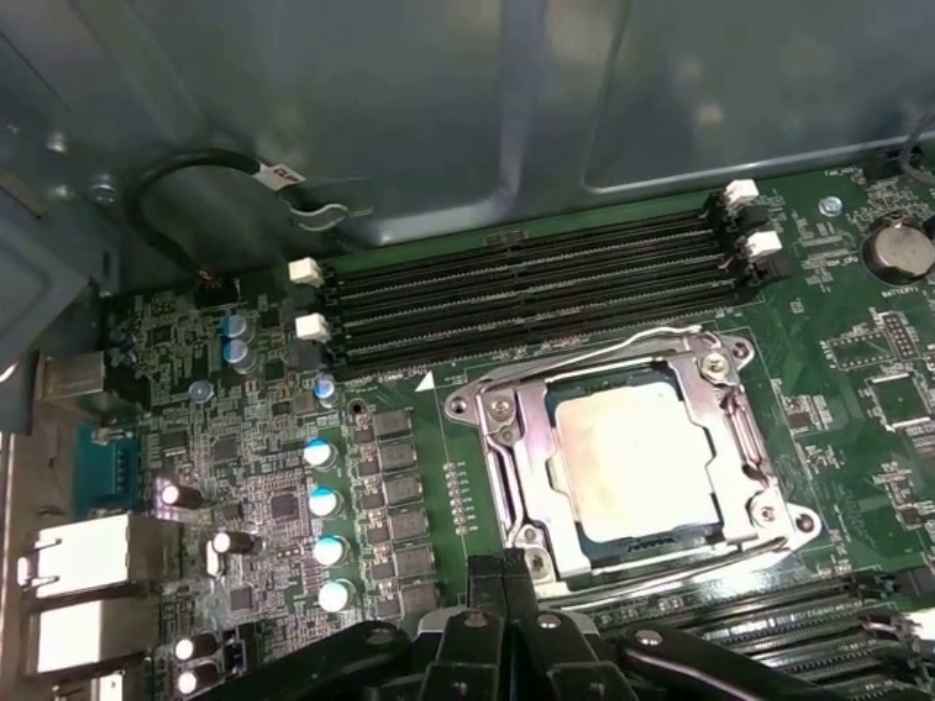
1. For the slowest grab of the cover near (626, 377), should the gripper parked at the right or left edge of the picture be used?
left
2. Would the cpu near (637, 463) be in the half of this photo touching the neighbouring image if the neighbour went on the right?
yes
3. Which edge of the photo, right or left, is the cpu near (637, 463) farther from?
left
